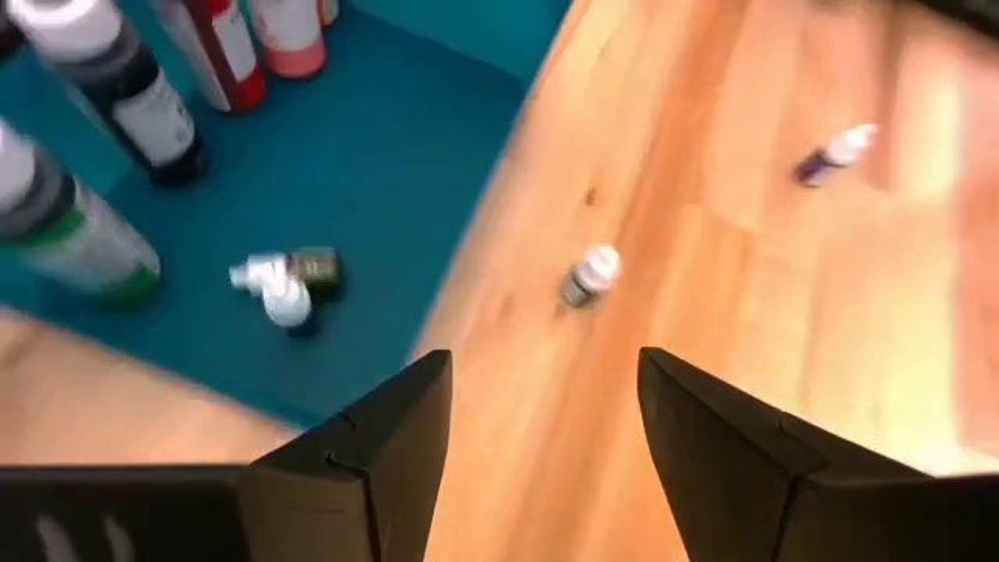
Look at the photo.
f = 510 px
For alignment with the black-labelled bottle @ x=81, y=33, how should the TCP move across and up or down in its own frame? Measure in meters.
0.157 m left, 0.079 m up
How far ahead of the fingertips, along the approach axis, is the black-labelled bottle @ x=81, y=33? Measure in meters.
~0.097 m
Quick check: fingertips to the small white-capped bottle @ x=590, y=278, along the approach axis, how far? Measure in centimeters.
~13.3 cm
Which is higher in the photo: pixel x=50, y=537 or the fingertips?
the fingertips
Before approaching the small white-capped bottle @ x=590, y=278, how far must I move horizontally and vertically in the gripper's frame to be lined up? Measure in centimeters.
3.1 cm right, 2.4 cm down
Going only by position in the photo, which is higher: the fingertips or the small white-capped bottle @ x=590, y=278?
the small white-capped bottle @ x=590, y=278
